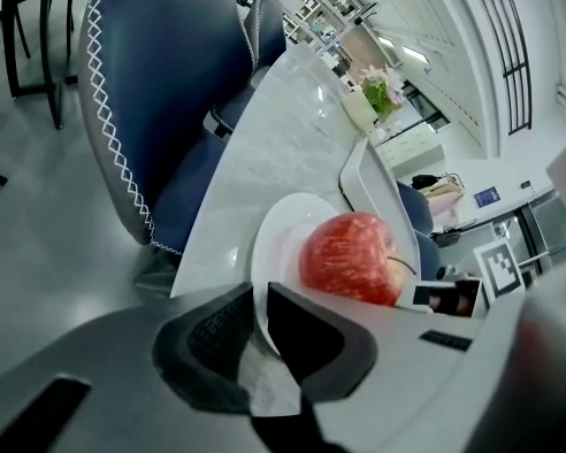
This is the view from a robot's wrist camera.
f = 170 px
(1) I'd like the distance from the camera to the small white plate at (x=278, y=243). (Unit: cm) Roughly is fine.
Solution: 13 centimeters
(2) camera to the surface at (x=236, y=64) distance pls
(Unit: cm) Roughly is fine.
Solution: 25 centimeters
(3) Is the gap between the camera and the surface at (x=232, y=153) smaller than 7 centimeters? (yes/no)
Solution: no
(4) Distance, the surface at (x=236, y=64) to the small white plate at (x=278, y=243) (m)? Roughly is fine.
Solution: 0.37 meters
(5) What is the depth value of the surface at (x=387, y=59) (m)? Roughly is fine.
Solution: 3.94 meters
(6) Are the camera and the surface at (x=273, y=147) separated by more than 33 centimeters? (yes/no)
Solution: no
